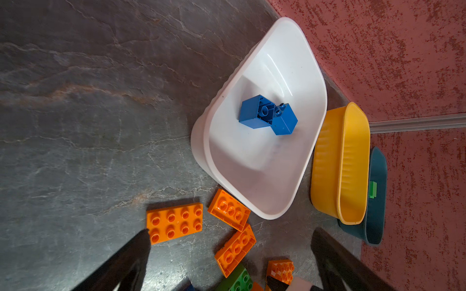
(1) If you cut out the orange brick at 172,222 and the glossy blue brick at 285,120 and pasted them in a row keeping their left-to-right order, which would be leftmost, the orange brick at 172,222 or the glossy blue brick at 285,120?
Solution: the orange brick
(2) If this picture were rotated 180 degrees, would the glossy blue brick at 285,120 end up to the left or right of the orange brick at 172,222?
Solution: left
